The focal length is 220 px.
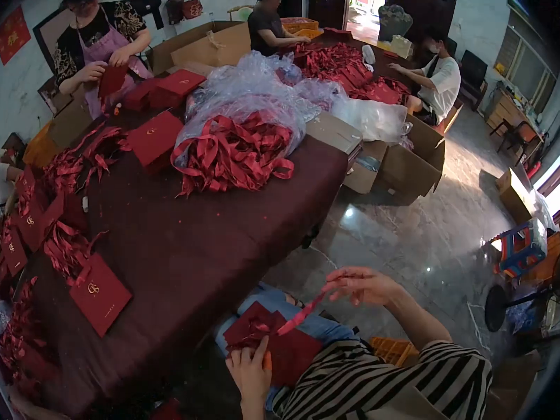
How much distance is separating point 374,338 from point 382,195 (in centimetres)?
92.3

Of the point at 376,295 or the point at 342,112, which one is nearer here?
the point at 376,295

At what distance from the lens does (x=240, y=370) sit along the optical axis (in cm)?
34.3

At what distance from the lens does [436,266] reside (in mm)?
1150

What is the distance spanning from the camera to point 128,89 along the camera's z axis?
683mm

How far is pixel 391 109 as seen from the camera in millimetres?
748

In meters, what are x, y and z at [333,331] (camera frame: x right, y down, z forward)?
(0.146, 0.319, 0.489)

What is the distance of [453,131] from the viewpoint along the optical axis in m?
1.738

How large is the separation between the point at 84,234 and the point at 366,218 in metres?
1.413

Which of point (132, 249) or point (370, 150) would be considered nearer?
point (132, 249)

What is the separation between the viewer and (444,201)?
1.395 meters

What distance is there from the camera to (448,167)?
5.170 feet

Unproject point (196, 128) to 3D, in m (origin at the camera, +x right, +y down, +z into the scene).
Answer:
(-0.191, -0.190, 0.444)

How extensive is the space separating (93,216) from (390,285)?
737mm

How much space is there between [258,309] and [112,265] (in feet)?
1.265

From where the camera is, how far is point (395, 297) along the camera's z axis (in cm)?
35.1

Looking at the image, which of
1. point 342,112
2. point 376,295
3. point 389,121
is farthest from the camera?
point 342,112

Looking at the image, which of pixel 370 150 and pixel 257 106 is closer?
pixel 257 106

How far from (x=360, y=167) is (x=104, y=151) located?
962 millimetres

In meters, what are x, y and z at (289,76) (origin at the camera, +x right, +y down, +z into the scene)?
(0.065, -0.737, 1.022)

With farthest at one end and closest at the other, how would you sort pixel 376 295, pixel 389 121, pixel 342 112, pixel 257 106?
pixel 342 112
pixel 389 121
pixel 257 106
pixel 376 295

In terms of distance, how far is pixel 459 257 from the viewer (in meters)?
1.190

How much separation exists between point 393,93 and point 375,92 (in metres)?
0.196
